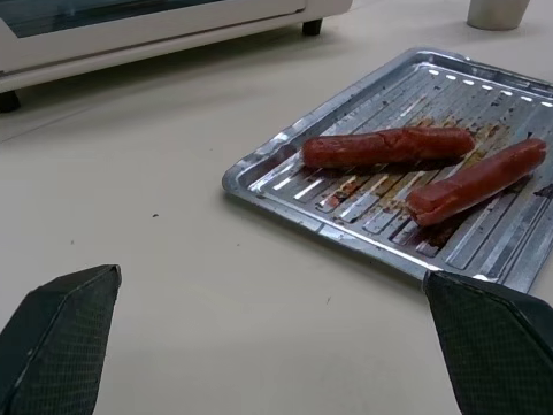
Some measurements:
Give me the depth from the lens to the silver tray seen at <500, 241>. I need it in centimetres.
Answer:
about 20.1 centimetres
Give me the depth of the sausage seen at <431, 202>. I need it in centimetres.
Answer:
about 20.7 centimetres
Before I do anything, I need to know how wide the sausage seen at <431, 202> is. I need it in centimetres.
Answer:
about 1.6 centimetres
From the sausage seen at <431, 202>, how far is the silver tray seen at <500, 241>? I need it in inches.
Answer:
about 1.4 inches
